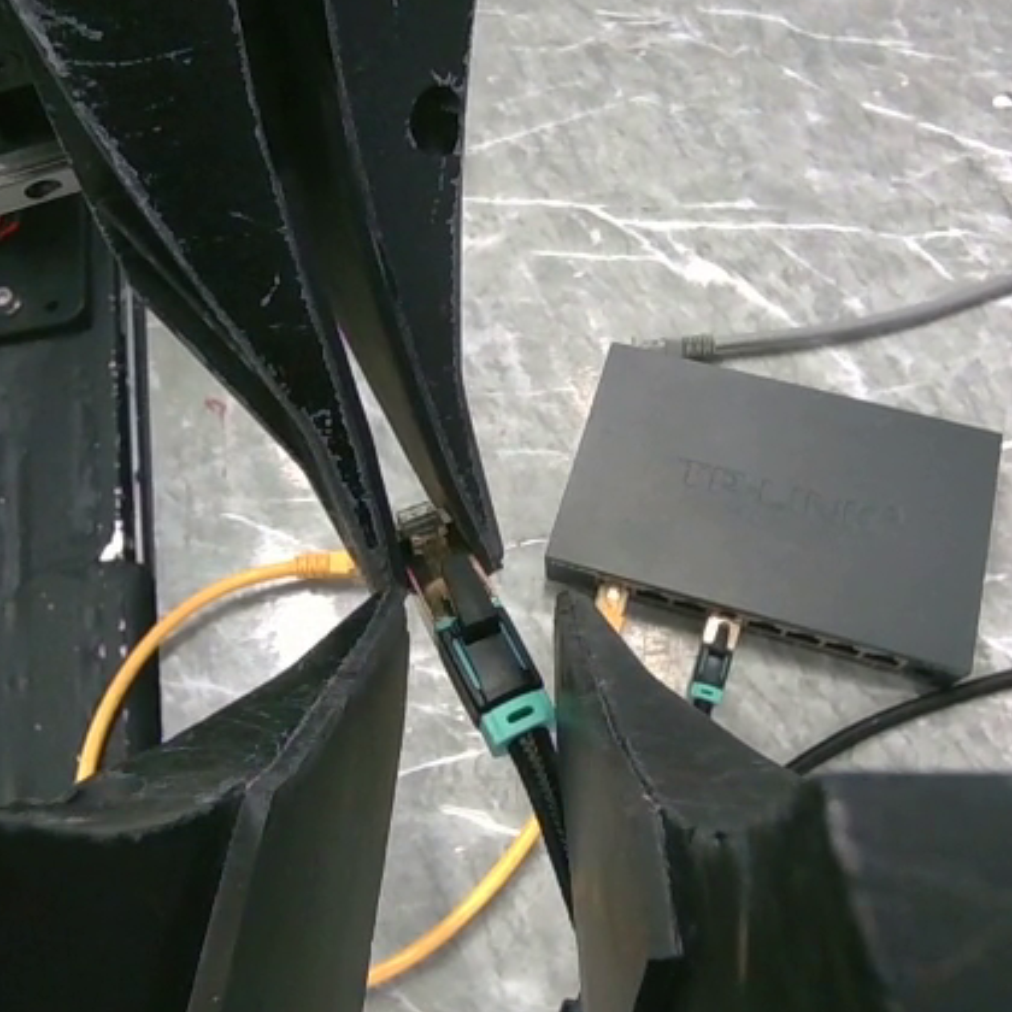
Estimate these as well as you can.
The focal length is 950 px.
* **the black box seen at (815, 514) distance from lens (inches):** 14.2
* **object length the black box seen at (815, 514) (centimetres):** 15.6
